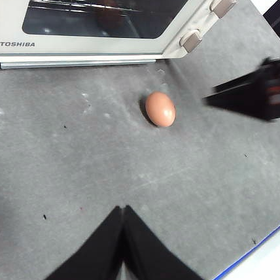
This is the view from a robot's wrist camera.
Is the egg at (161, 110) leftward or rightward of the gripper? Right
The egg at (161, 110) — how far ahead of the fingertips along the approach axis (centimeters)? 33.9 cm
